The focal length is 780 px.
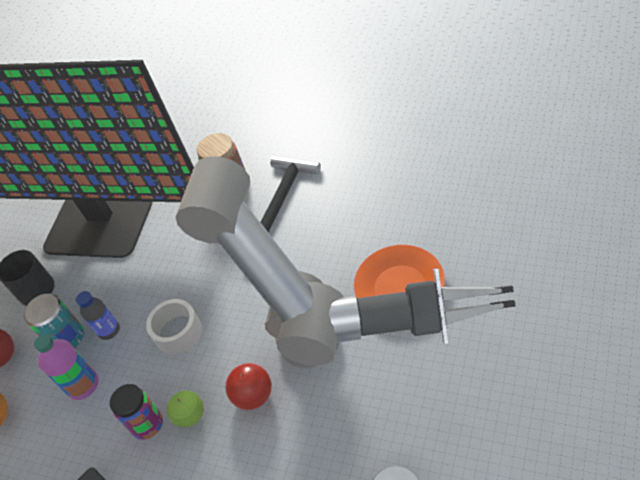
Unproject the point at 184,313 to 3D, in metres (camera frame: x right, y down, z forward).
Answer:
(-0.264, 0.143, 1.522)

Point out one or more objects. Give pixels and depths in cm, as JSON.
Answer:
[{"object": "hammer", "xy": [286, 184], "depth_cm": 166.0}, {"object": "can", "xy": [53, 319], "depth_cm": 145.6}]

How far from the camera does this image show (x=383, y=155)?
1.687 metres

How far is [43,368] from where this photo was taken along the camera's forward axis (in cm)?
137.8

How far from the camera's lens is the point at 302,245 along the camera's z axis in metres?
1.581

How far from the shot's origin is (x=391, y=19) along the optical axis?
196.5 cm

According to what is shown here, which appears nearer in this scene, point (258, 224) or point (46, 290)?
point (258, 224)

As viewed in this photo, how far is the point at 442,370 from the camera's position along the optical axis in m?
1.351

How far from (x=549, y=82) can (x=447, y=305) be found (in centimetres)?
61.5

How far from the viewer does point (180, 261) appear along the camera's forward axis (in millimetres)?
1619

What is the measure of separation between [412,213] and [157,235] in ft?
1.794

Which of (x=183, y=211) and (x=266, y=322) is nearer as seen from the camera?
(x=183, y=211)

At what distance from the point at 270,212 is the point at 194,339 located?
31.3cm

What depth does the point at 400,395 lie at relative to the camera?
1339 mm

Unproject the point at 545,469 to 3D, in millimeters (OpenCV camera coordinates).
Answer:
(351, 357, 1215)

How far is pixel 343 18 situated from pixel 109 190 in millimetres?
790

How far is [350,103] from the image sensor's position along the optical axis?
71.17 inches

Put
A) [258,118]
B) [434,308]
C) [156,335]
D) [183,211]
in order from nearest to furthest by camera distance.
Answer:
[183,211], [434,308], [156,335], [258,118]
